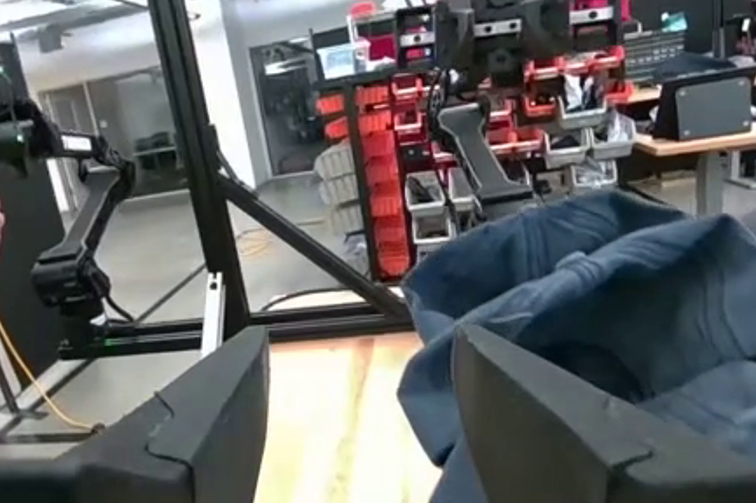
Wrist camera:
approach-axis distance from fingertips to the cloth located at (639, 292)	0.186 metres
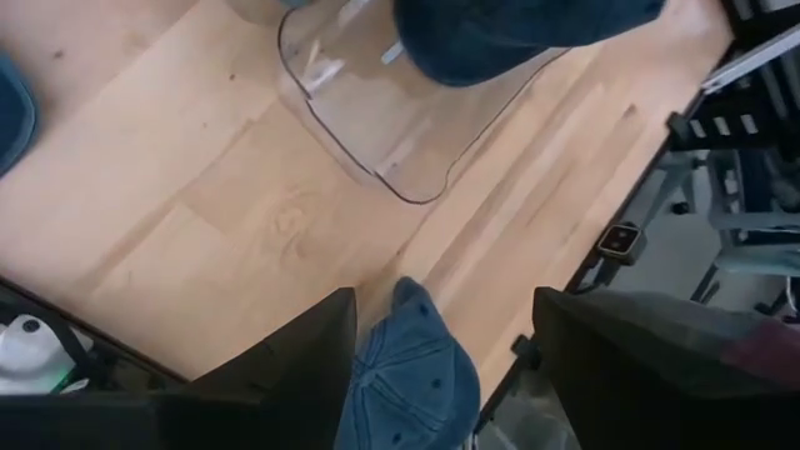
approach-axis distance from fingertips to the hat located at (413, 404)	0.178 metres
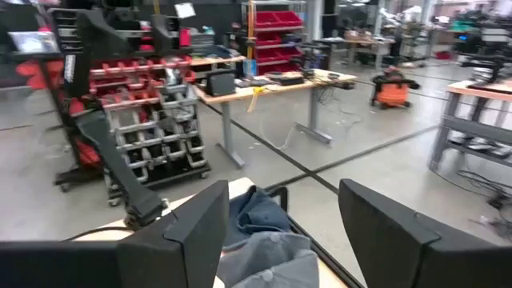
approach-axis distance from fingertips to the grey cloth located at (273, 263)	0.242 metres
